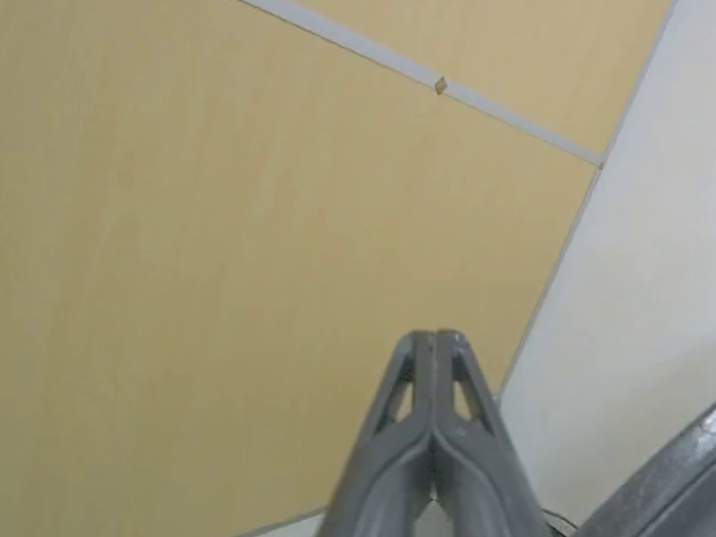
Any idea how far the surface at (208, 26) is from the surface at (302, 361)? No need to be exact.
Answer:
16 in
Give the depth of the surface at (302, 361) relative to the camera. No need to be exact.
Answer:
30 in
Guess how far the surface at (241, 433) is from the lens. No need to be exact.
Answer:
29 in
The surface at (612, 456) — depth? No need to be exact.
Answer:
40 in
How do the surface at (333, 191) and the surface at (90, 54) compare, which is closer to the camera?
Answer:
the surface at (90, 54)
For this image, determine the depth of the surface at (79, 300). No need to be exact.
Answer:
22 in
